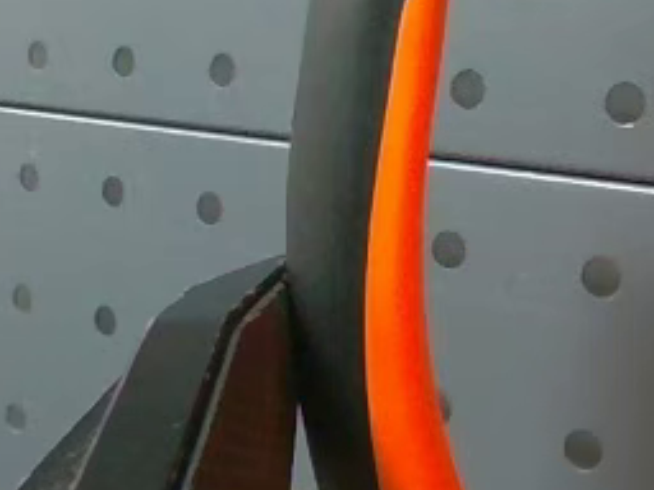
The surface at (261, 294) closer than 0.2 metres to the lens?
yep
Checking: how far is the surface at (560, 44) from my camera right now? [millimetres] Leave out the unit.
141
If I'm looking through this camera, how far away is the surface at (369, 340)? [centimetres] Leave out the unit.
8.5
